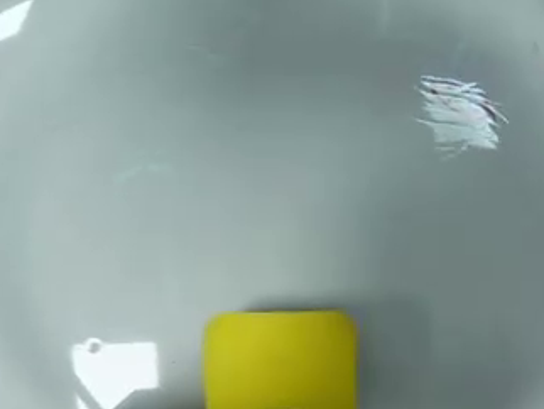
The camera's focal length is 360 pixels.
> Pixel (318, 384) is how far from the camera? Reply in plain English.
Pixel (318, 384) lies at roughly 3.9 inches from the camera.
> what is distance of pixel (200, 399) to the camera
Reply in plain English.
Pixel (200, 399) has a depth from the camera of 4.7 inches.
> How far away from the viewer does the whiteboard at (240, 132) sit? Reply in plain English.
The distance between the lens and the whiteboard at (240, 132) is 6.2 inches.
> which of pixel (372, 7) and pixel (88, 176) does the camera see from farther away
Reply in plain English.
Of pixel (372, 7) and pixel (88, 176), the more distant from the viewpoint is pixel (372, 7).
> Give the depth of pixel (352, 112) relative to the camera. Reply in plain English.
Pixel (352, 112) lies at roughly 6.4 inches from the camera.
> Is pixel (188, 364) less than 3 inches from the camera?
No
> The whiteboard at (240, 132) is how far from pixel (318, 384)? Reply in plain English.
The segment joining pixel (318, 384) and the whiteboard at (240, 132) has a length of 4.3 inches.
> Please compute the straight-line distance between pixel (352, 112) and pixel (352, 163). Reply in plain English.
The 3D distance between pixel (352, 112) and pixel (352, 163) comes to 1.1 inches.
